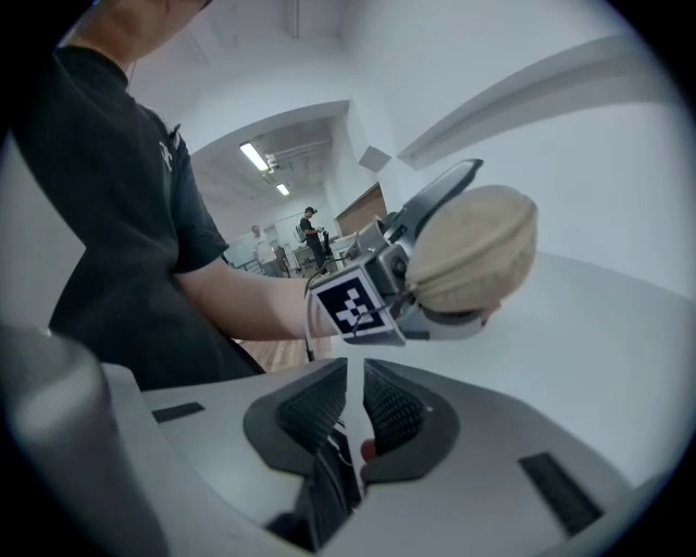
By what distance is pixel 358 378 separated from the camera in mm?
364

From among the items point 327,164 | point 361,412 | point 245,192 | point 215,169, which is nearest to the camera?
point 361,412

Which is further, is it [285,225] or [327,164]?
[285,225]

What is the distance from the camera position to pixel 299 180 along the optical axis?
5.12 metres

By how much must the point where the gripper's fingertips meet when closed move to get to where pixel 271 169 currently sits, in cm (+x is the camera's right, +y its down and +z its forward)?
(-195.0, -277.4, 330.7)

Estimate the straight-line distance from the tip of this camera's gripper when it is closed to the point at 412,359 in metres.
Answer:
0.33

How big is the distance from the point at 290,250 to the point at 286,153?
333.9 cm

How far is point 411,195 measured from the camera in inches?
49.76

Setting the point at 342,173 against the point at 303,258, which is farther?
the point at 303,258

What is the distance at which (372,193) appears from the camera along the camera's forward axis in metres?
2.31

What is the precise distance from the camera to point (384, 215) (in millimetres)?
2300

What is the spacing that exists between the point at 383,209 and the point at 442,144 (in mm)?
1451

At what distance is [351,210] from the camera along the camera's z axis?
3901 millimetres

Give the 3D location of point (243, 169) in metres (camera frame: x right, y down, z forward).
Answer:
(-2.691, -2.755, 3.250)

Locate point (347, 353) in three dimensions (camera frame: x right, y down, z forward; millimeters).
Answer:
(-8, 219, 461)

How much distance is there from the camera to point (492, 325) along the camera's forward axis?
34.2 centimetres

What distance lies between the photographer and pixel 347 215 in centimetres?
460.9

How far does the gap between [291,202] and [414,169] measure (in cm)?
509.7

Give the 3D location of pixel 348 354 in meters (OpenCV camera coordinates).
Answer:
(-0.005, 0.219, 0.455)

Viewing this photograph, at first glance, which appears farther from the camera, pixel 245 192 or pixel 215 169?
pixel 245 192

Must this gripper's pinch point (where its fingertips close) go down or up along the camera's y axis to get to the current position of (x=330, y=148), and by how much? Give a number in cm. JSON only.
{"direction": "up", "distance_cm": 303.9}

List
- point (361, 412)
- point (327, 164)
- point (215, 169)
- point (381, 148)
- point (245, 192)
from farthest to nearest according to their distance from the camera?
point (245, 192), point (327, 164), point (215, 169), point (381, 148), point (361, 412)

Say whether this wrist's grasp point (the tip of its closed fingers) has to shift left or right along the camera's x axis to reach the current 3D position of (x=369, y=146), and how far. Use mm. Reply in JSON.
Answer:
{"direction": "right", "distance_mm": 161}

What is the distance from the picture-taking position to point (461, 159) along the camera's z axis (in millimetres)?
754

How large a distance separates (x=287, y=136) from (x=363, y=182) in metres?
2.18

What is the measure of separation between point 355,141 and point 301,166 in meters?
3.93

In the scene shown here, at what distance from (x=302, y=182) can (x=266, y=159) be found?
2.44m
